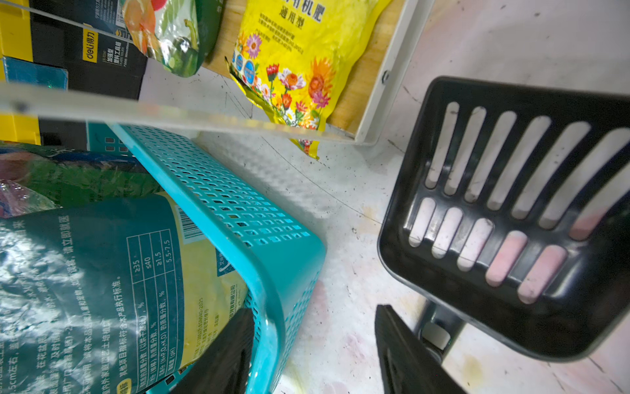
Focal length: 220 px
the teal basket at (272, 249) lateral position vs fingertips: Left by 2.7 cm
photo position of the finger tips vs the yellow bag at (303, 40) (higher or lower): Lower
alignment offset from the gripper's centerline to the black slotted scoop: Right by 11.2 cm, up by 1.1 cm
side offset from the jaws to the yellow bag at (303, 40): Left by 0.7 cm
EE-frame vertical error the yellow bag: Up by 10.5 cm
